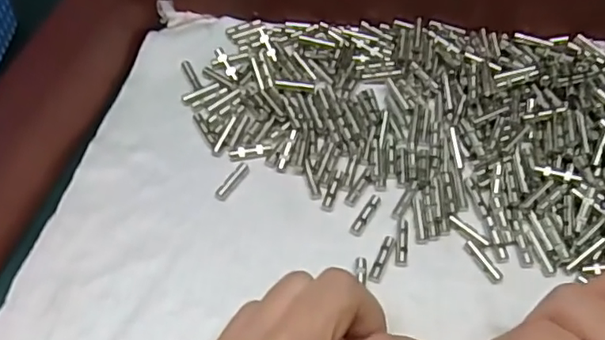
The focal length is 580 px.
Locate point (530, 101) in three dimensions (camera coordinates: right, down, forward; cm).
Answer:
(10.9, -3.3, 27.8)

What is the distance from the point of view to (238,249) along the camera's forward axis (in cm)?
24.8

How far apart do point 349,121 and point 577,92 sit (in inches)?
4.29

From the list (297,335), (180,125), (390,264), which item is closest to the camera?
(297,335)

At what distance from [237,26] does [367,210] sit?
130 millimetres

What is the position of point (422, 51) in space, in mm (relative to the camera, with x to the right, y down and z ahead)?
(61, -60, 296)

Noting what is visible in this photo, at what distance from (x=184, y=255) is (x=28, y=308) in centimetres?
6.4

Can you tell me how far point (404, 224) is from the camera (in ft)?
0.82

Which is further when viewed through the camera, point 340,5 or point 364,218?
point 340,5

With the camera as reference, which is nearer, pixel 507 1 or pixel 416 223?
pixel 416 223

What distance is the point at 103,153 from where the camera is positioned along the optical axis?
0.28 m

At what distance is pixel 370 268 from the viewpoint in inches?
9.44

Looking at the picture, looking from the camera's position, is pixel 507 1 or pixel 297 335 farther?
pixel 507 1

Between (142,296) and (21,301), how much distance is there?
4.9 centimetres

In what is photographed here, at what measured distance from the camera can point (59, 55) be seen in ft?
0.89

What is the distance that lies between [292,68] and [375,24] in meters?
0.05

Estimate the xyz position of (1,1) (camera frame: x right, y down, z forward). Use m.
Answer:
(-0.150, -0.084, 0.289)

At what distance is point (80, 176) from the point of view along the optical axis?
26.8cm

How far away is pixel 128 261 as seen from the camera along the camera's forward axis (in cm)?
24.6

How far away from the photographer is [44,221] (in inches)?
10.07

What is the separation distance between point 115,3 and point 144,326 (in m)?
0.16

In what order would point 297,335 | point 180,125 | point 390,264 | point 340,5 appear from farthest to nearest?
point 340,5 > point 180,125 > point 390,264 > point 297,335

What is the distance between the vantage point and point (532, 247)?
24.4 centimetres
